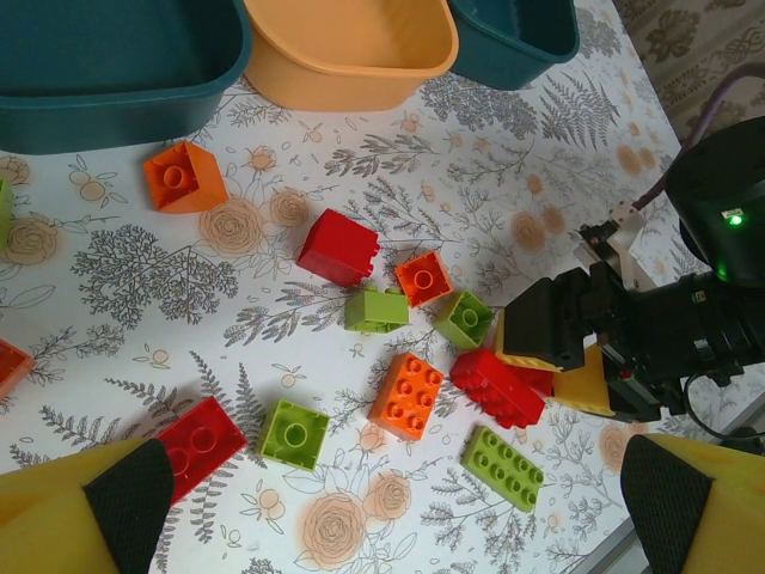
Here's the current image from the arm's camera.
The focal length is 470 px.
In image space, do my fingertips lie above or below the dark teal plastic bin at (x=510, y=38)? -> below
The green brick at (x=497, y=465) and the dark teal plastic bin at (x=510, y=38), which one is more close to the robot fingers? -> the green brick
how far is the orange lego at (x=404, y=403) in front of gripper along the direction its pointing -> around 164 millimeters
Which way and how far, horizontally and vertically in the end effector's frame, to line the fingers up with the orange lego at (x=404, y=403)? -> 9 millimeters to the right; 123 millimeters down
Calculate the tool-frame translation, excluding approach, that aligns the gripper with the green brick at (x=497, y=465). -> 75 millimeters to the right; 182 millimeters down
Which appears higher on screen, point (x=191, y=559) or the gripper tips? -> the gripper tips
